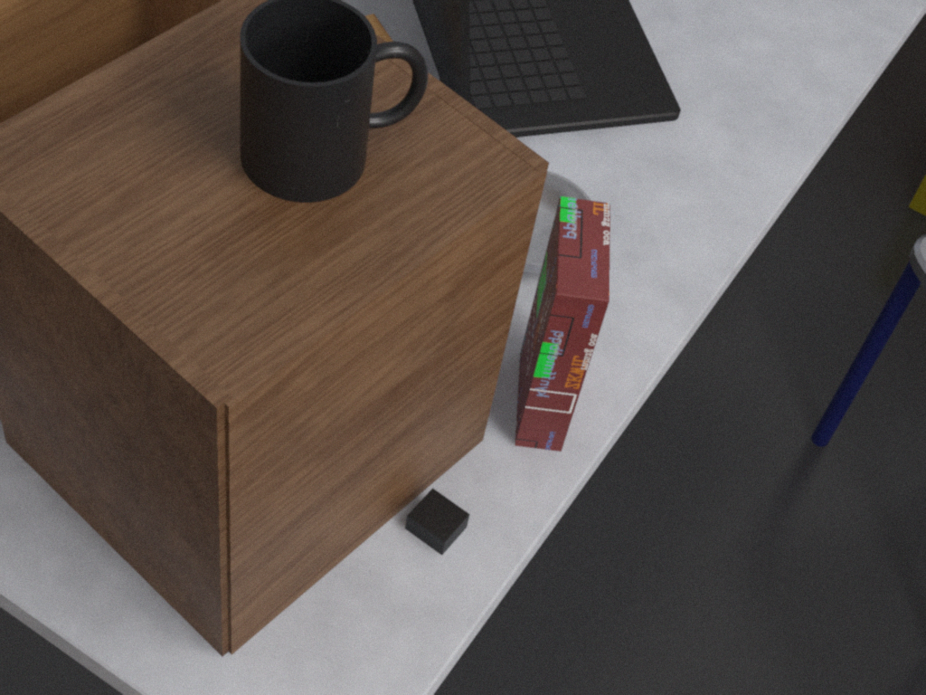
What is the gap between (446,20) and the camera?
1.331 metres

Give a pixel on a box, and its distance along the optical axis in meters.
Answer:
(563,322), 1.063 meters

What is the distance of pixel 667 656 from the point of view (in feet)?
6.777

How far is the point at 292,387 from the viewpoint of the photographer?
855 millimetres

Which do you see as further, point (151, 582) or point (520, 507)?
point (520, 507)

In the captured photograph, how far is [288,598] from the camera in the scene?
42.37 inches

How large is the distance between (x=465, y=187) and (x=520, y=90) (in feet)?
1.718

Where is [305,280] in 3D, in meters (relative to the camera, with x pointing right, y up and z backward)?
(-0.092, 0.039, -0.866)

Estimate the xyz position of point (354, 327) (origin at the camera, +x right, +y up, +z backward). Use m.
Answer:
(-0.063, 0.012, -0.868)

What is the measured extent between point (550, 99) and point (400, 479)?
0.484m

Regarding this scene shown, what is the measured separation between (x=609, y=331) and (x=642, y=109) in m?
0.270

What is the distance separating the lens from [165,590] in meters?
1.064

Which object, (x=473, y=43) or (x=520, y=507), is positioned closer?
(x=520, y=507)

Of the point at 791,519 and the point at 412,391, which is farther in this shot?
the point at 791,519

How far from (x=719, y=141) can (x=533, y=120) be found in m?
0.185

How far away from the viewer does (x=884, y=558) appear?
2204 millimetres

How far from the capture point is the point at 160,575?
1.051 metres

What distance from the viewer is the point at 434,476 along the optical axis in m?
1.157
